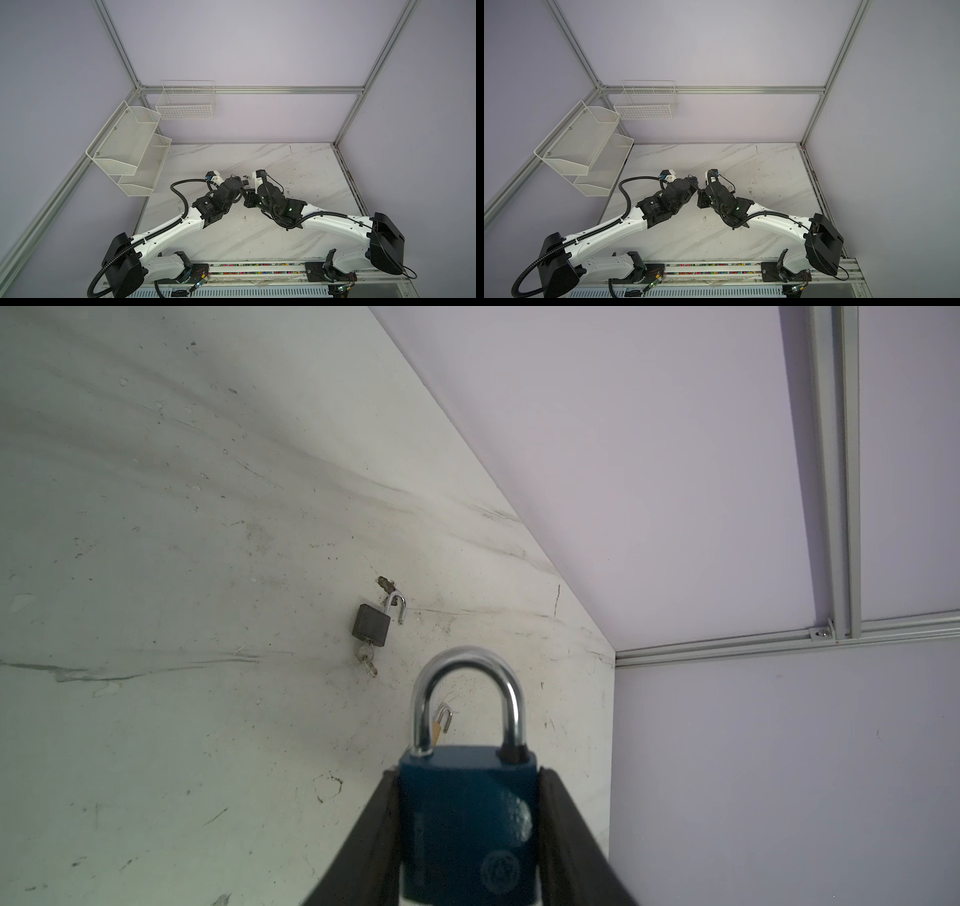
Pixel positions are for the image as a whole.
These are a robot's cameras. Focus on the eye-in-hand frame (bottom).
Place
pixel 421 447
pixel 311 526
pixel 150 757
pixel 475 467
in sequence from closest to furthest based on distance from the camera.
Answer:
pixel 150 757
pixel 311 526
pixel 421 447
pixel 475 467

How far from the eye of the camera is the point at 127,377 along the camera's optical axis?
0.223m

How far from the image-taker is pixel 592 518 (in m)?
0.573

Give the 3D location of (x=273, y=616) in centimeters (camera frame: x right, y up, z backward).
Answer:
(-15.3, -1.0, -26.1)

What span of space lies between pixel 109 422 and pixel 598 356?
1.498ft

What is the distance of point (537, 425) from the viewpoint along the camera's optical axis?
48.2 cm

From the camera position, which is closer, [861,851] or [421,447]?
[421,447]

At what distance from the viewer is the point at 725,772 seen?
609 mm

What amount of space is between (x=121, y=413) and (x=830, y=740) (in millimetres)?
932

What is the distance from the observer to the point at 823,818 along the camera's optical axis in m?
0.511

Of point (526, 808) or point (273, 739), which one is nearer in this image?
point (526, 808)

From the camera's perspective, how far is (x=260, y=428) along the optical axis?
282 mm

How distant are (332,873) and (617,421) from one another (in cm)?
52.1

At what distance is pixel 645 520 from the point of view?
1.798 ft

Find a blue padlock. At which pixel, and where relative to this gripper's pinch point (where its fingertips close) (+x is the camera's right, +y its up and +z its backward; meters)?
[468,825], offset (0.000, 0.000, 0.011)

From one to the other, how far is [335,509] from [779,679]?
79.7cm

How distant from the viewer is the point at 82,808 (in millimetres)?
175

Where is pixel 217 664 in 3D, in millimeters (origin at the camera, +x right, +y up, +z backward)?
(-172, -40, -229)
